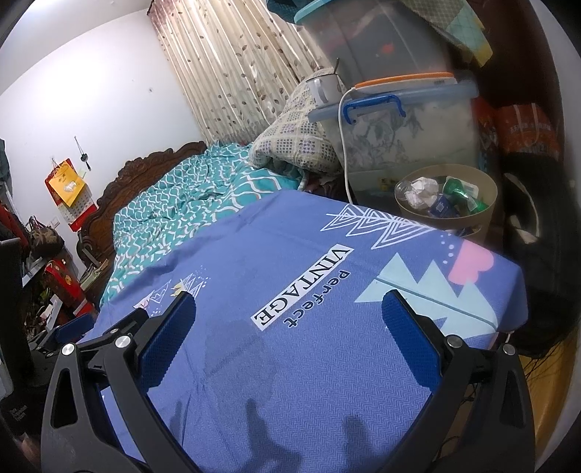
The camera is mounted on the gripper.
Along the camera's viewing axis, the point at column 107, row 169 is 1661 mm out.
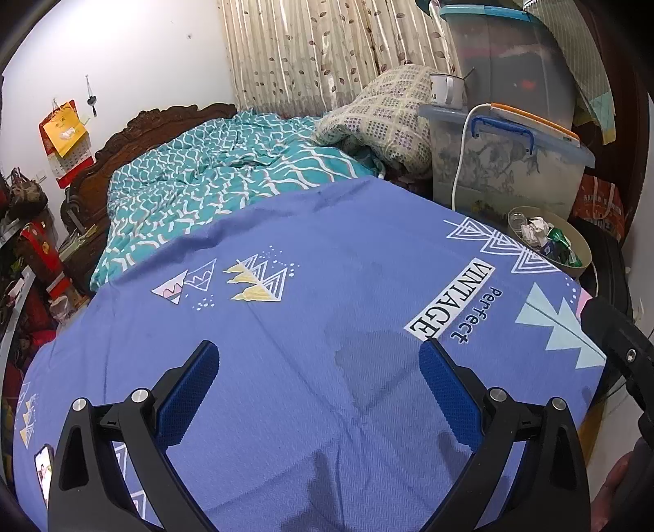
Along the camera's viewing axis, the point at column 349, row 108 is 652 mm out.
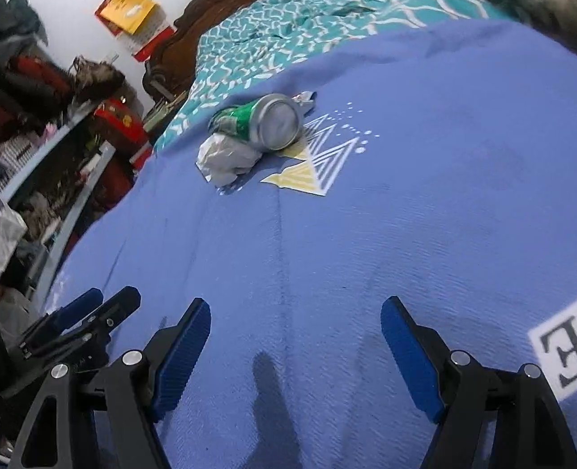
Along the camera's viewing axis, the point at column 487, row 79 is 176 mm out.
